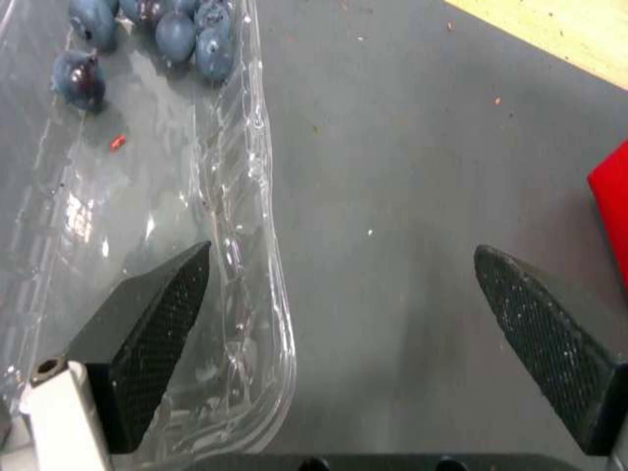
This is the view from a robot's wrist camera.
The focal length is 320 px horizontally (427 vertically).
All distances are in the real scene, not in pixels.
distance from point 222,33 to point 342,90 ... 7.3 centimetres.
distance from point 240,320 to point 581,125 ... 26.4 centimetres.
distance from point 577,276 to point 359,119 ... 13.2 centimetres.
camera depth of point 240,320 ... 12.5 centimetres.
less depth (point 392,350 vs point 359,119) ... Point 392,350.
point 222,33 observed depth ... 16.9 centimetres.
farther from viewpoint point 577,276 vs point 581,125 ... Point 581,125.
